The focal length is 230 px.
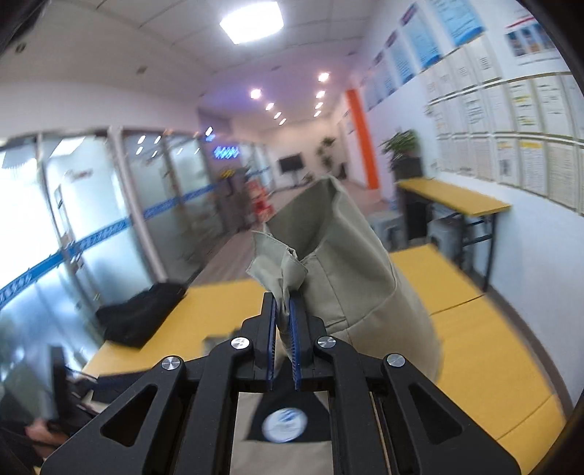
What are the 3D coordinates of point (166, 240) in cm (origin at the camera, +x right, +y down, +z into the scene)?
(-159.9, -1.8, 283.7)

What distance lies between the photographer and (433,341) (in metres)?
0.126

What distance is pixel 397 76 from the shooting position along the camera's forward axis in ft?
5.968

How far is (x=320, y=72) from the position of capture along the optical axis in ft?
10.875

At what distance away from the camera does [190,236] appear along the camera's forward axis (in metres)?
3.413

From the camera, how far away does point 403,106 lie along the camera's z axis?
6.606ft

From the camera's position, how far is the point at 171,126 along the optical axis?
9.927 ft

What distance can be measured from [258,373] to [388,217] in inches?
88.47

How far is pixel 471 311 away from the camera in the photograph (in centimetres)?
44.3

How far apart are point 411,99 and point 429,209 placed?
4.029 feet

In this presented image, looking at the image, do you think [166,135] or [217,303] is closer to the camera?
[217,303]

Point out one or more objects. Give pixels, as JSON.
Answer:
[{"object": "garment", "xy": [350, 263]}]

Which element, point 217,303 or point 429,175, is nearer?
point 217,303

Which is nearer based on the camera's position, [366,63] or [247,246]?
[366,63]

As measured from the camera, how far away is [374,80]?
8.268 feet

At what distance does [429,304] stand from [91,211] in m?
2.638

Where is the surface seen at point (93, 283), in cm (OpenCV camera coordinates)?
(-183.1, 40.2, 160.0)

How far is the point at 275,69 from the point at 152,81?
6.675 ft
